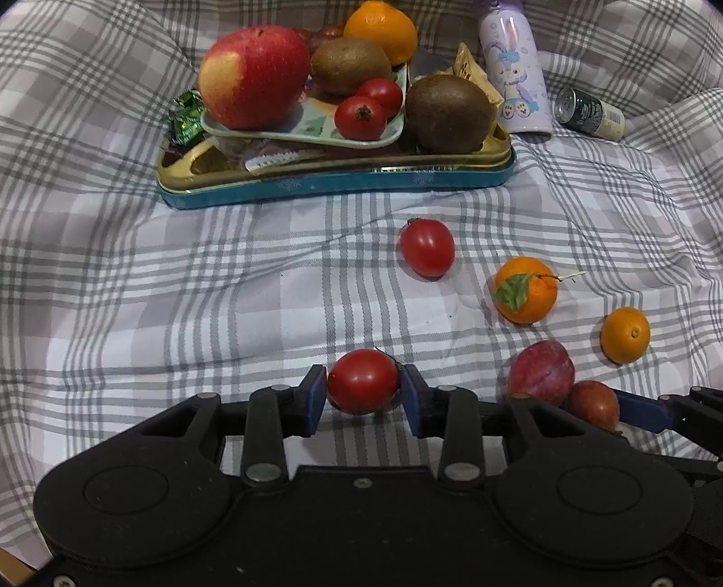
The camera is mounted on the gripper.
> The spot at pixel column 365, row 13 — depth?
22.3 centimeters.
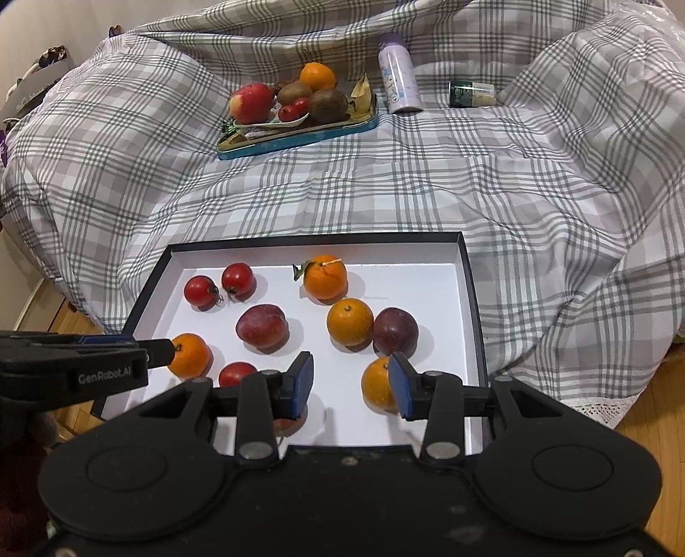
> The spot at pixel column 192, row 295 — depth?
30.9 centimeters.
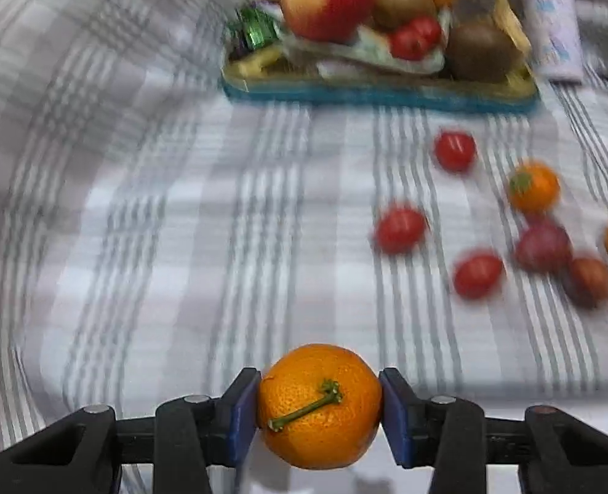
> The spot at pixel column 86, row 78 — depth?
31.8 centimeters.
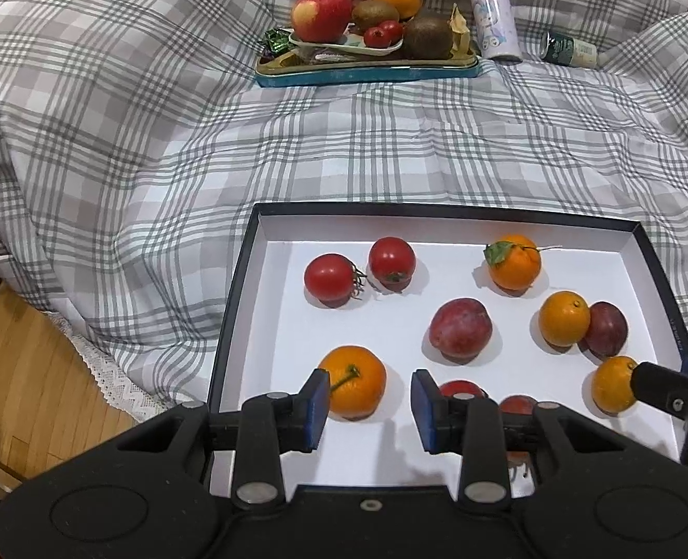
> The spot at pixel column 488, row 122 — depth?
39.5 centimeters.
